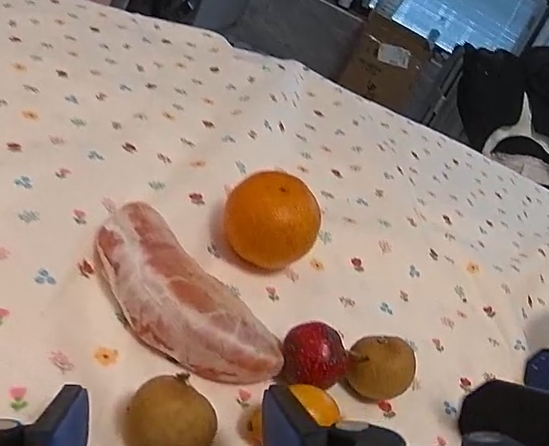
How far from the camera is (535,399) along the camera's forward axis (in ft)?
0.47

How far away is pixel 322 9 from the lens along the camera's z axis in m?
2.68

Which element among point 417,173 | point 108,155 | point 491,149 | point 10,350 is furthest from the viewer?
point 491,149

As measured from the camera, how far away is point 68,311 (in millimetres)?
199

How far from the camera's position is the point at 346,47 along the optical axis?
8.849ft

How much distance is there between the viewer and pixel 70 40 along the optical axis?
370mm

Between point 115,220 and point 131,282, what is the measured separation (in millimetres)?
34

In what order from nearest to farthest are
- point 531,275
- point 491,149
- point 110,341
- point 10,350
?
point 10,350
point 110,341
point 531,275
point 491,149

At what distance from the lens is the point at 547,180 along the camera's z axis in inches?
47.28

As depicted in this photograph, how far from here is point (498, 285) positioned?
35.2 centimetres

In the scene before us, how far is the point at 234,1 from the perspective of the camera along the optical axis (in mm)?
2564

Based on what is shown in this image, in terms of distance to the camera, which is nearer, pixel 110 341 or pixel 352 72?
pixel 110 341

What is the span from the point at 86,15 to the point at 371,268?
273 millimetres

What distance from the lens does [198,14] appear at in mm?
2206

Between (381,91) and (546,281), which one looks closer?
(546,281)

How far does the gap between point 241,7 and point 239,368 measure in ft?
8.88

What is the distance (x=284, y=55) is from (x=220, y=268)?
2690 millimetres

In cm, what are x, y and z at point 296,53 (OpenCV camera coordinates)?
(11.5, -79.1, 280.4)

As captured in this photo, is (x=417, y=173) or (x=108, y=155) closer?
(x=108, y=155)

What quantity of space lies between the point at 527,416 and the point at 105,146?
22.2 centimetres

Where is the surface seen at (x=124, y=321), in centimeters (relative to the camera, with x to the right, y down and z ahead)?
(-5.2, 3.5, 20.8)

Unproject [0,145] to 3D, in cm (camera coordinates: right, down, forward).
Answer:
(-12.2, -3.6, 25.6)

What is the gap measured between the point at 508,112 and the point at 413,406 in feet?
3.56
